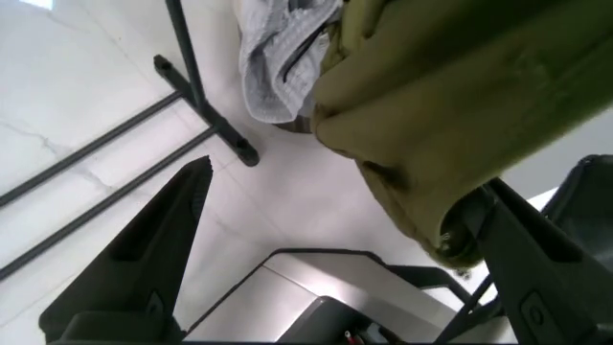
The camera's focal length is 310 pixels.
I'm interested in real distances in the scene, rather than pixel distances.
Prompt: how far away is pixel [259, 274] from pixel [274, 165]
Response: Looks like 0.374 metres.

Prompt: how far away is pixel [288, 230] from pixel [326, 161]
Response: Looks like 0.205 metres.

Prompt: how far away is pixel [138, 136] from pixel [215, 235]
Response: Looks like 0.322 metres.

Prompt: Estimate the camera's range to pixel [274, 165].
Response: Maybe 0.787 metres.

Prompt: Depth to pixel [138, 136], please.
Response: Its depth is about 0.770 metres.

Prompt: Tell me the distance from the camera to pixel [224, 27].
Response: It's roughly 0.949 metres from the lens.

